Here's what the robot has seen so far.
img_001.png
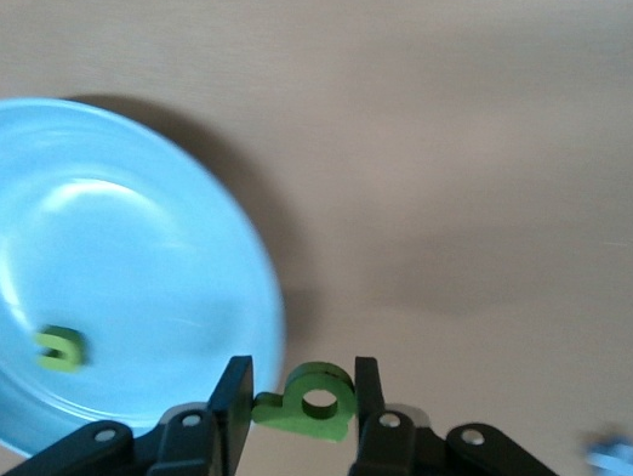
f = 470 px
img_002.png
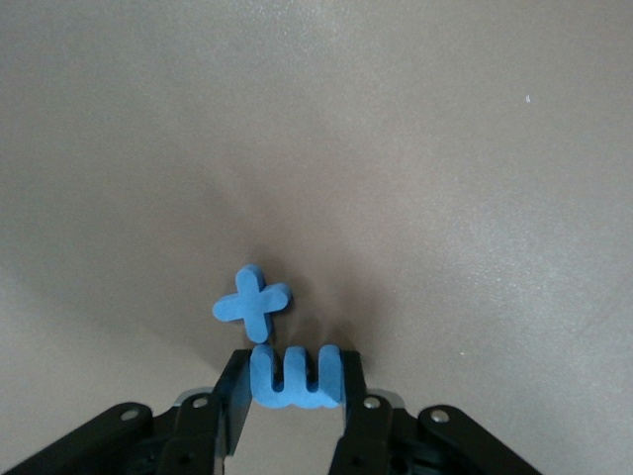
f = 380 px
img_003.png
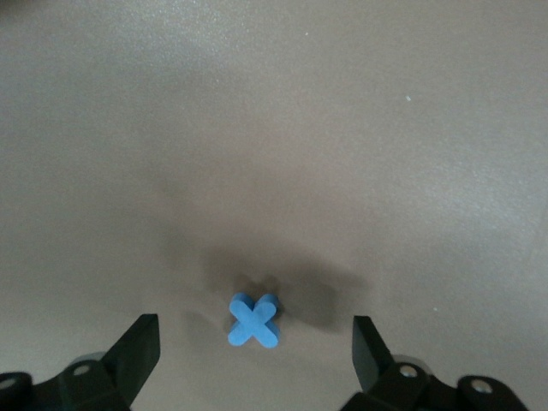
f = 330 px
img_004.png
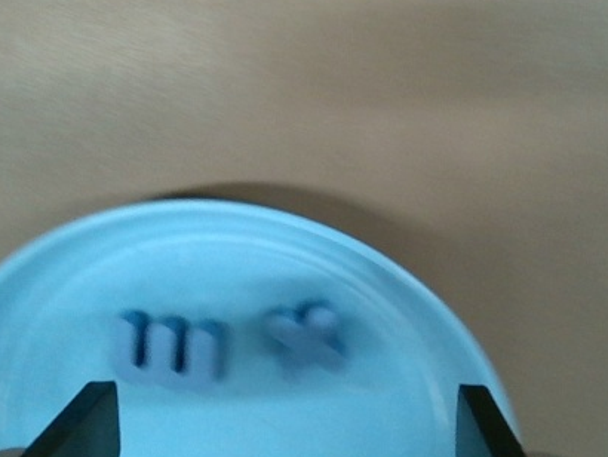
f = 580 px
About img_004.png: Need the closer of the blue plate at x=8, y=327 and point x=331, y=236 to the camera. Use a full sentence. For the blue plate at x=8, y=327 versus point x=331, y=236, closer to the camera is point x=331, y=236.
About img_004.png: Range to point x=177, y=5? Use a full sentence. In camera coordinates, point x=177, y=5 has a depth of 17.8 centimeters.
